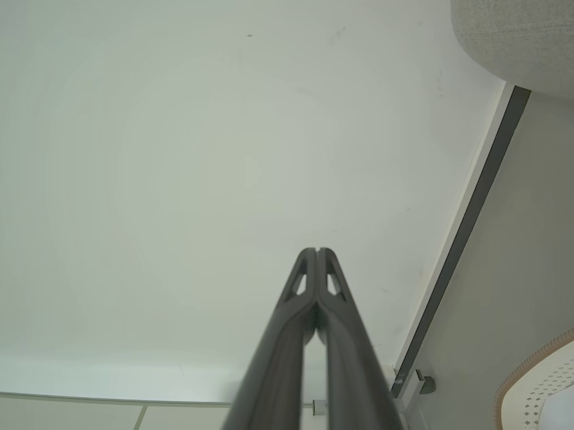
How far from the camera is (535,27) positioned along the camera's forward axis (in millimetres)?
213

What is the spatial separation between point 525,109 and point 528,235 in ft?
0.90

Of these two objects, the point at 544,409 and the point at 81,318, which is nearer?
the point at 544,409

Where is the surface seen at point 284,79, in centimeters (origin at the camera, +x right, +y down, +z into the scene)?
(-0.4, -26.6, 60.0)

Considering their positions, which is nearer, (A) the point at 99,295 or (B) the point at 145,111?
(B) the point at 145,111

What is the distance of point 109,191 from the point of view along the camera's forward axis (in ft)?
2.39

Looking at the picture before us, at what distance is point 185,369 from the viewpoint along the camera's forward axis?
1.05 m

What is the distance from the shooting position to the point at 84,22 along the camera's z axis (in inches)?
22.43

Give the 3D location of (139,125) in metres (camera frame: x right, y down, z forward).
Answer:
(-0.305, -0.185, 0.655)

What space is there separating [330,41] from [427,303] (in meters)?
0.75

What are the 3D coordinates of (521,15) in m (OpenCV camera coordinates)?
(0.189, -0.164, 0.222)

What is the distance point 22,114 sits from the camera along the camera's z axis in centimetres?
65.0

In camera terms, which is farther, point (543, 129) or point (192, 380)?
point (192, 380)

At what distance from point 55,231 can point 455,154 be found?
3.256 feet

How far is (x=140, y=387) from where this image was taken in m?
1.10

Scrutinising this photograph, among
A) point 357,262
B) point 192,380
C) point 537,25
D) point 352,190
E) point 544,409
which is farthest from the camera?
point 192,380

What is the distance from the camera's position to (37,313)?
3.044 feet

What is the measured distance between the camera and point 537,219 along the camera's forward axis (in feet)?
1.76

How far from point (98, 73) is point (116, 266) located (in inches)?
18.82

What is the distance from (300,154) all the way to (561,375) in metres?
0.61

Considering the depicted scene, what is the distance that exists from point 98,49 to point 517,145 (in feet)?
2.85

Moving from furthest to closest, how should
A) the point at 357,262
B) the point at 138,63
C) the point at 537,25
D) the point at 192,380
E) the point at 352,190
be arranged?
1. the point at 192,380
2. the point at 357,262
3. the point at 352,190
4. the point at 138,63
5. the point at 537,25

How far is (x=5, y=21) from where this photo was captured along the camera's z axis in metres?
0.57
